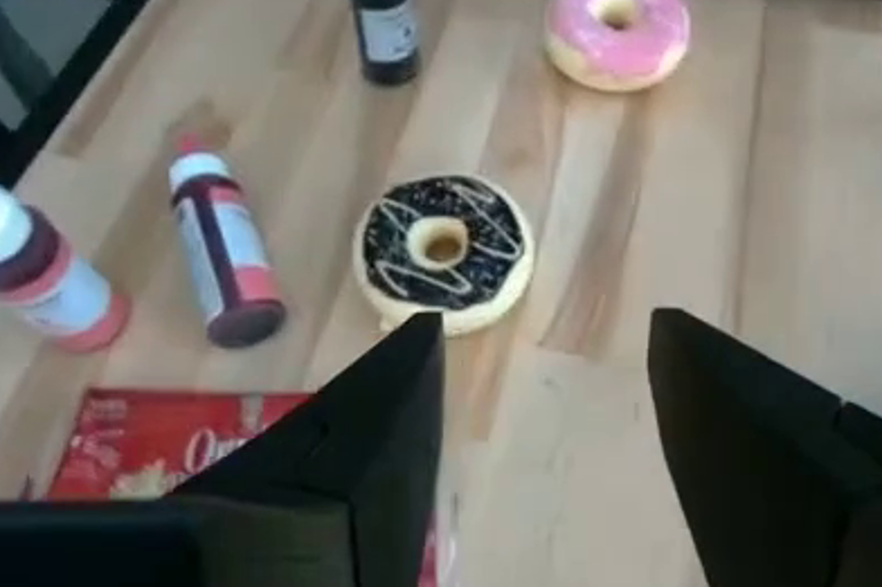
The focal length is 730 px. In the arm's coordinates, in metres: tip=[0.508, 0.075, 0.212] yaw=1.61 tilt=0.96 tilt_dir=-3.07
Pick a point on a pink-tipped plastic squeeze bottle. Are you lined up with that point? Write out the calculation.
Pink-tipped plastic squeeze bottle: at (5, 244)
Going straight down, the gripper lands at: (544, 582)
Gap right in the image: about -0.193 m
Gap up in the image: about 0.097 m
Image right, in the arm's axes = (cos(yaw), sin(yaw)) = (cos(1.61), sin(1.61)) = (-0.039, 0.999)
Image up, in the arm's axes = (-sin(yaw), cos(yaw)) = (-0.999, -0.039)
Move = gap right * image right + gap up * image up = -0.193 * (-0.039, 0.999) + 0.097 * (-0.999, -0.039) = (-0.089, -0.197) m
Goal = tip + move = (0.508, 0.075) + (-0.089, -0.197) = (0.419, -0.122) m
Distance to move = sqrt((-0.089)^2 + (-0.197)^2) = 0.216 m
Lined up (within 0.02 m)? 0.216 >= 0.02, so no
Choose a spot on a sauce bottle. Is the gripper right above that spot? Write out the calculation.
Sauce bottle: at (244, 311)
Going straight down, the gripper lands at: (544, 582)
Gap right in the image: about -0.125 m
Gap up in the image: about 0.100 m
Image right, in the arm's axes = (cos(yaw), sin(yaw)) = (cos(1.61), sin(1.61)) = (-0.039, 0.999)
Image up, in the arm's axes = (-sin(yaw), cos(yaw)) = (-0.999, -0.039)
Move = gap right * image right + gap up * image up = -0.125 * (-0.039, 0.999) + 0.100 * (-0.999, -0.039) = (-0.095, -0.129) m
Goal = tip + move = (0.508, 0.075) + (-0.095, -0.129) = (0.413, -0.054) m
Distance to move = sqrt((-0.095)^2 + (-0.129)^2) = 0.160 m
Lined up (within 0.02 m)? 0.160 >= 0.02, so no
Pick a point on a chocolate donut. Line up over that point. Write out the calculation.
Chocolate donut: at (444, 239)
Going straight down, the gripper lands at: (544, 582)
Gap right in the image: about -0.042 m
Gap up in the image: about 0.140 m
Image right, in the arm's axes = (cos(yaw), sin(yaw)) = (cos(1.61), sin(1.61)) = (-0.039, 0.999)
Image up, in the arm's axes = (-sin(yaw), cos(yaw)) = (-0.999, -0.039)
Move = gap right * image right + gap up * image up = -0.042 * (-0.039, 0.999) + 0.140 * (-0.999, -0.039) = (-0.138, -0.047) m
Goal = tip + move = (0.508, 0.075) + (-0.138, -0.047) = (0.370, 0.028) m
Distance to move = sqrt((-0.138)^2 + (-0.047)^2) = 0.146 m
Lined up to begin with (within 0.02 m)? 0.146 >= 0.02, so no
